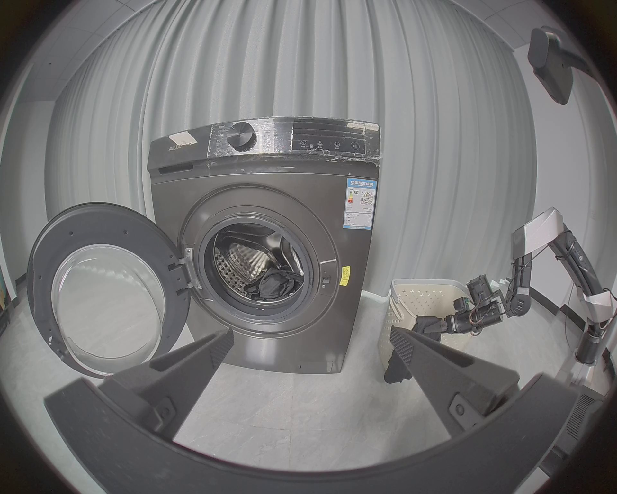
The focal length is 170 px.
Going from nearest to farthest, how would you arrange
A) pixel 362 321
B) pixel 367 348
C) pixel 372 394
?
pixel 372 394
pixel 367 348
pixel 362 321

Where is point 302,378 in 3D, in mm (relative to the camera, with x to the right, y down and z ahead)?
(-23, 536, 566)

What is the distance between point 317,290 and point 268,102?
972 millimetres

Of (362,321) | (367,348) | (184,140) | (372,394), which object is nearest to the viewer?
(184,140)

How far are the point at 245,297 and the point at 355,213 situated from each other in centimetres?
44.8

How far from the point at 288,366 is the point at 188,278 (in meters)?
0.481

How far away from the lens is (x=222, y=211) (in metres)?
0.375

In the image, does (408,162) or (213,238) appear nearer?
(213,238)

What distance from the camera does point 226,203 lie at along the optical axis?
368 millimetres

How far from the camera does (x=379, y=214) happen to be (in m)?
0.958

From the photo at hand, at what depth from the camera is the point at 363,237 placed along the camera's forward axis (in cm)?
37.8

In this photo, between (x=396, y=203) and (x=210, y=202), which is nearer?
(x=210, y=202)

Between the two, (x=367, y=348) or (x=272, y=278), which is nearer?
(x=272, y=278)

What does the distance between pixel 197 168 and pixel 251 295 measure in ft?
1.388

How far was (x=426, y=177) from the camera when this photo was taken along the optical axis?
2.693 ft

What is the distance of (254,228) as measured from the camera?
668 millimetres

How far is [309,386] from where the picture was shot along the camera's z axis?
534 millimetres

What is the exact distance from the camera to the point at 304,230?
15.19 inches

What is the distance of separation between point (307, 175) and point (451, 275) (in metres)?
1.370

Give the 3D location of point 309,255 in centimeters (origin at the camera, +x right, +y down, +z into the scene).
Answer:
(0.4, 2.2, 40.8)

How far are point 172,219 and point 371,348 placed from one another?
0.947 meters

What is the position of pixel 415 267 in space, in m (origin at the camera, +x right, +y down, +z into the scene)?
(0.721, 0.143, 1.003)

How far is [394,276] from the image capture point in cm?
107.9
